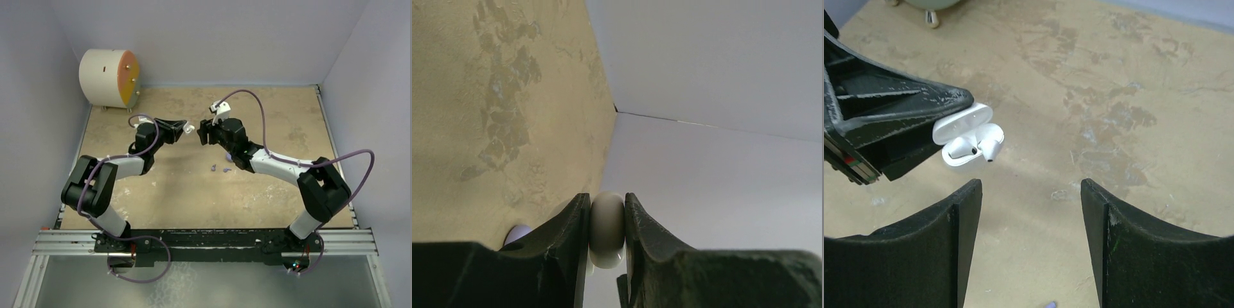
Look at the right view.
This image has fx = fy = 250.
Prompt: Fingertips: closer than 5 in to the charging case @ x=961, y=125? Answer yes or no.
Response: Yes.

